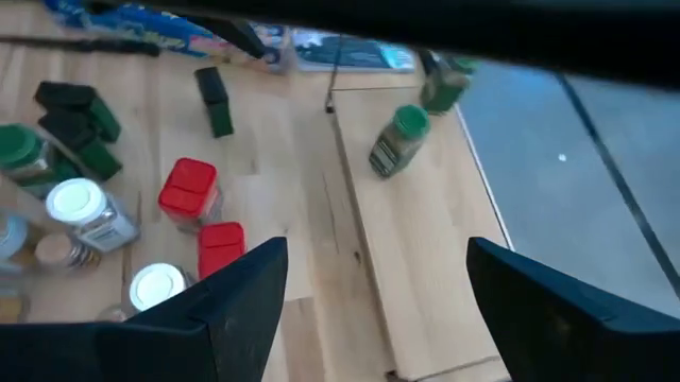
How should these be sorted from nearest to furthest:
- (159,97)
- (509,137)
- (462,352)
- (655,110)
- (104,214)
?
(104,214), (462,352), (159,97), (509,137), (655,110)

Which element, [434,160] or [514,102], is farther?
[514,102]

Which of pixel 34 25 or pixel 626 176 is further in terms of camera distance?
pixel 626 176

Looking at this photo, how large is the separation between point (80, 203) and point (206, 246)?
0.399 ft

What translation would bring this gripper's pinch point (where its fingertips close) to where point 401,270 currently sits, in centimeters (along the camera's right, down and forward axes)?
(5.7, 7.7, 32.1)

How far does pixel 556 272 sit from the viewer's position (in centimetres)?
7.9

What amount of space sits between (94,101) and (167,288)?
0.827 ft

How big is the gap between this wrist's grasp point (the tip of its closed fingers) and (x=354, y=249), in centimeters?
36.9

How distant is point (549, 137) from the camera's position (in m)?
1.779

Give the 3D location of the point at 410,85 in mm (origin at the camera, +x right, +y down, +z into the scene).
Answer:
(113, -192, 611)

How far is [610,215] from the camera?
5.451 ft

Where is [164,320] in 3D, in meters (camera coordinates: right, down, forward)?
(-0.031, 0.022, 0.058)

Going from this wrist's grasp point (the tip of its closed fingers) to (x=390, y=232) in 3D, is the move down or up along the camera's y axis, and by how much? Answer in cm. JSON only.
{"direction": "down", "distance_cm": 3.3}

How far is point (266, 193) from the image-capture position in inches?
18.87

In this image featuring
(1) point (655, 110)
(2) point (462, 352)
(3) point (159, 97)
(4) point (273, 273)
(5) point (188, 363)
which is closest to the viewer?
(5) point (188, 363)

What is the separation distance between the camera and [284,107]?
54.3cm

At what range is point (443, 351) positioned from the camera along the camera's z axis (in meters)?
0.399

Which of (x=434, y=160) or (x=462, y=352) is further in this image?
(x=434, y=160)

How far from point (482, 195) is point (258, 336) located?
476 millimetres

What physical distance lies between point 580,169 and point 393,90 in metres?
1.629

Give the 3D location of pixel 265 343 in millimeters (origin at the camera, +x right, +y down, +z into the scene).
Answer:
(-21, 38, 87)

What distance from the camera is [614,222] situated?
1.653 metres

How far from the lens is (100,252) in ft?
1.322

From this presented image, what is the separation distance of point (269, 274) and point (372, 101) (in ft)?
1.555

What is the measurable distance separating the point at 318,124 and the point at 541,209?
4.633 feet

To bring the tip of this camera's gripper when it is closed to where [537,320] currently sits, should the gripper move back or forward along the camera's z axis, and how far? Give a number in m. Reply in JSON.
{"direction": "back", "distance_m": 0.037}

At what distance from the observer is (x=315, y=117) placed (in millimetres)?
548
